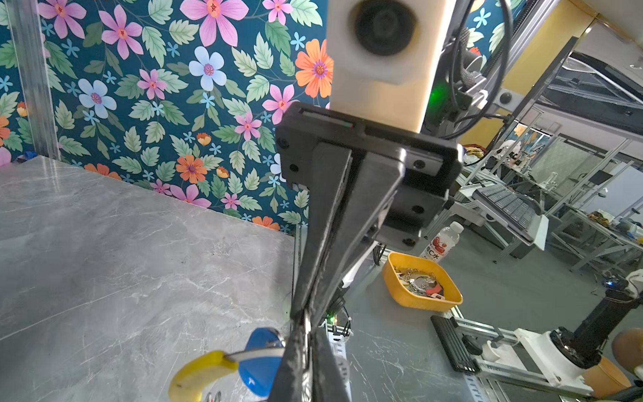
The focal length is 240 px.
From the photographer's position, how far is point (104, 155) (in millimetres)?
663

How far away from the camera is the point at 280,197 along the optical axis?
0.77 m

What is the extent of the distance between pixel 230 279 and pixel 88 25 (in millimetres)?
624

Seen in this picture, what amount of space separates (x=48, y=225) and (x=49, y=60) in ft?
1.25

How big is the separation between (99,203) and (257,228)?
0.39 metres

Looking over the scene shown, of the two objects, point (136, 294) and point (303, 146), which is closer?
point (303, 146)

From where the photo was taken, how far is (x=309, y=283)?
0.11m

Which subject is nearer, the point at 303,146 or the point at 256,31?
the point at 303,146

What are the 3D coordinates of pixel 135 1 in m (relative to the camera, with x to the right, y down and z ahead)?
(-0.402, -0.402, 0.505)

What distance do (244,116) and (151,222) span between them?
34.5cm

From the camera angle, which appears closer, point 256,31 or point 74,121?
point 256,31

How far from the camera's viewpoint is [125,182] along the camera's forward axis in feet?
2.10

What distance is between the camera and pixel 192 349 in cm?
41.4

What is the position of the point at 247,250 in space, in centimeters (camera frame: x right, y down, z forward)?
(-20.3, 12.6, 64.2)

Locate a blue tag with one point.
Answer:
(258, 363)

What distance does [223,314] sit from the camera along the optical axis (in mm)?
485

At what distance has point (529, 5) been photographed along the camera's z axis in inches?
21.79

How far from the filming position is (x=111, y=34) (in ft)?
1.74

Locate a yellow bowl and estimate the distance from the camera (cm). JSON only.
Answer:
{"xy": [400, 297], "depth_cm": 70.7}
